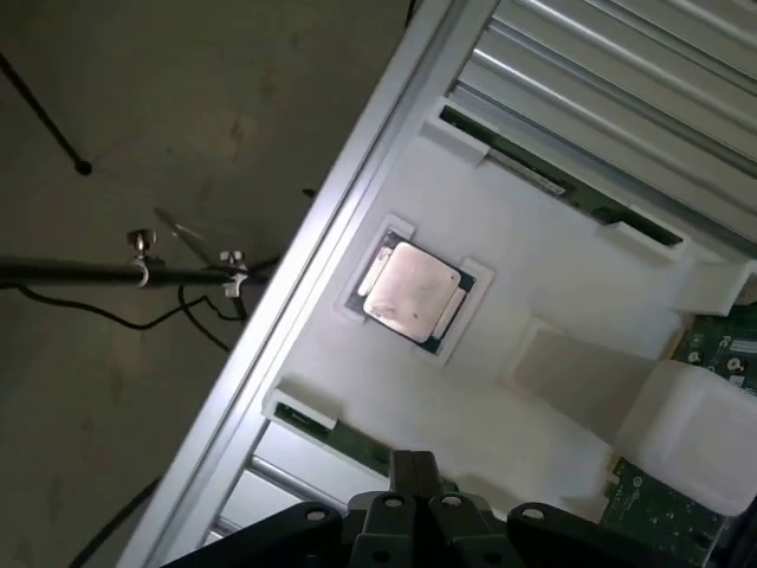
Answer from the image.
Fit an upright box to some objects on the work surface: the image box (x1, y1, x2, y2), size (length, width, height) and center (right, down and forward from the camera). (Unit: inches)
white plastic holder: [597, 205, 692, 264], [1.4, 0.6, 1.2], [5.4, -0.9, 9.6] in

